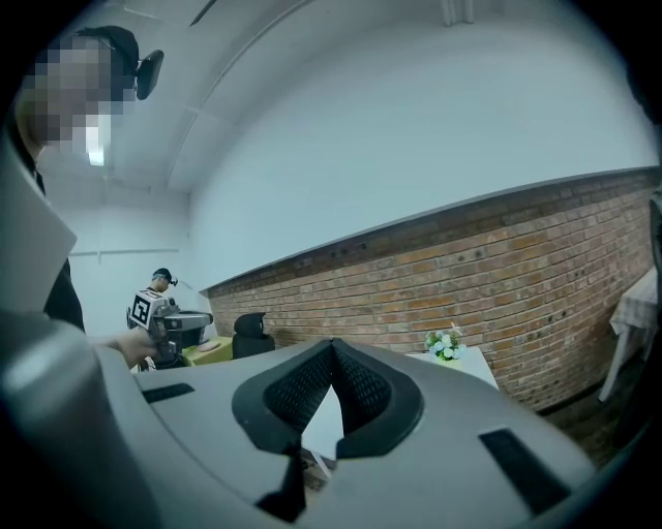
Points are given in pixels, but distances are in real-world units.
Question: How distant is the point at column 472, row 237 from the point at column 224, row 227?
Answer: 185.4 centimetres

Question: Depth estimate for the point at column 350, row 335, please.
Answer: 89.4 centimetres

Question: Find the distance between the point at column 350, row 335 and the point at column 327, row 323.
Answer: 16.7 centimetres

Question: Out of the point at column 224, row 227 and the point at column 327, row 323, which one is the farther away?
Answer: The point at column 224, row 227

